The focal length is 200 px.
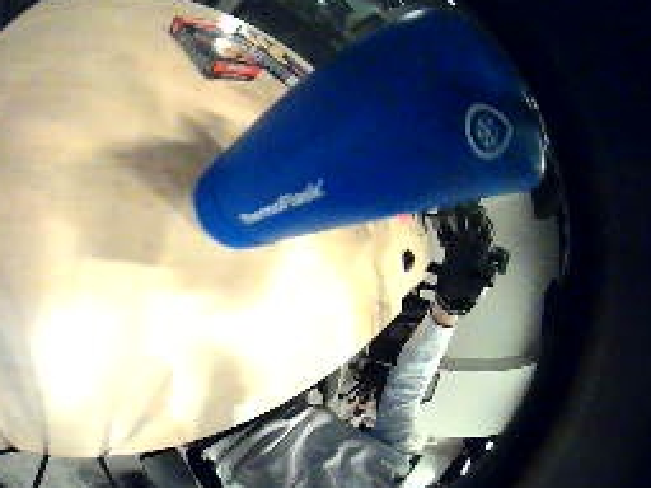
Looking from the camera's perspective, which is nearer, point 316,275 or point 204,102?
point 204,102

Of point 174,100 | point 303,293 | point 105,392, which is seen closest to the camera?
point 105,392

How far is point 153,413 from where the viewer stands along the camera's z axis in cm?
10.5

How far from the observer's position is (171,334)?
5.39 inches

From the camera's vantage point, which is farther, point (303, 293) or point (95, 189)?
point (303, 293)

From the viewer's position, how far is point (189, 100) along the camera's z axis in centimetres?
16.1

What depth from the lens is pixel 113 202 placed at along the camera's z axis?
10.1 centimetres

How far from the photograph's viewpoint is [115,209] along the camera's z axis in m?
0.103

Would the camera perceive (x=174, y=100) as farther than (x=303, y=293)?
No

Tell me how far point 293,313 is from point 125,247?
22.5cm

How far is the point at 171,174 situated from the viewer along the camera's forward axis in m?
0.146

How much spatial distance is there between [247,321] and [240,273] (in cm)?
6.0

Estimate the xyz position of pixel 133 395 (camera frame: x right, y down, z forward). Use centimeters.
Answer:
(-16.7, 15.4, 9.3)

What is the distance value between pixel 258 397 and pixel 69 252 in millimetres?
289

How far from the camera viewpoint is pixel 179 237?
151 mm

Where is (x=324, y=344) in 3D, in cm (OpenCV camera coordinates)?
(0.8, 17.2, 33.1)

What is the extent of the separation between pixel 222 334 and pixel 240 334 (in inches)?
0.93

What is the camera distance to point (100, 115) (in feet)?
0.272

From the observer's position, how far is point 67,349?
0.050 meters

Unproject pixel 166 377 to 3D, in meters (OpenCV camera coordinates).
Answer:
(-0.144, 0.139, 0.126)

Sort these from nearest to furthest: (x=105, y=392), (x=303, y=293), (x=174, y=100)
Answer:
(x=105, y=392)
(x=174, y=100)
(x=303, y=293)

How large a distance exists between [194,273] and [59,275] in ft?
0.432

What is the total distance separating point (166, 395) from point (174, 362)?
4.3 centimetres
